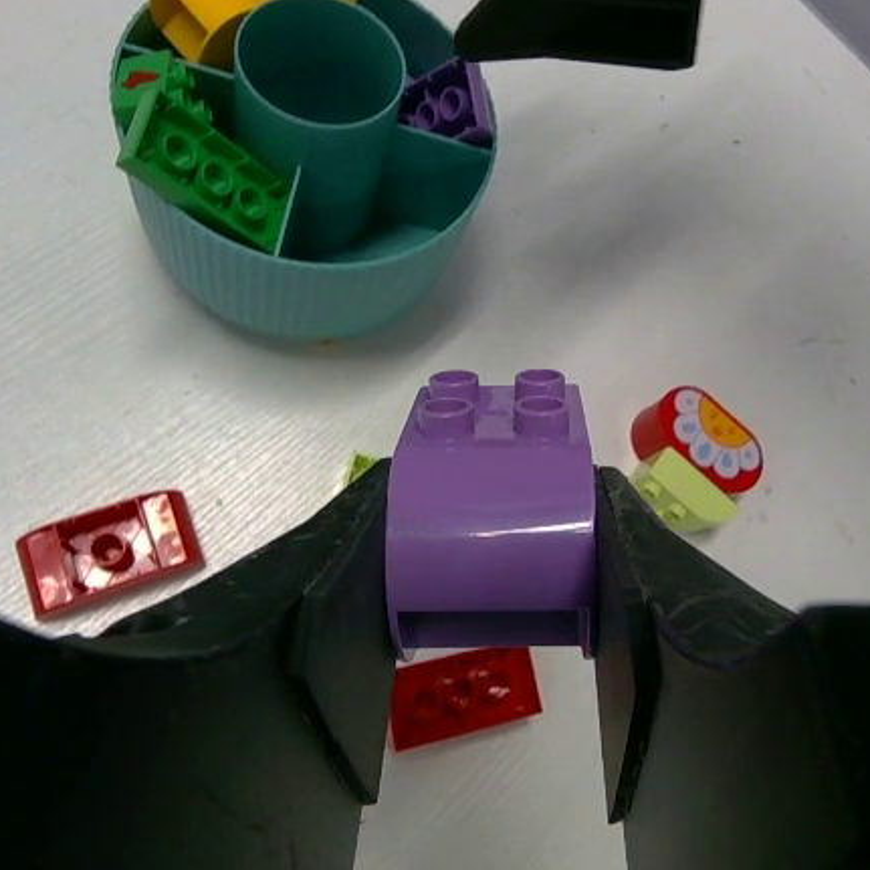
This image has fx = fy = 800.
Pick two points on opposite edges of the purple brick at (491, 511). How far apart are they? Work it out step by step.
Real size ≈ 4.8 cm
Opposite edges: (491, 386), (491, 646)
Size in pixels = 646 − 386 = 260 px
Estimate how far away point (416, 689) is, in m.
0.320
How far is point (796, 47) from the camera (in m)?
0.565
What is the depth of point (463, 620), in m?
0.129
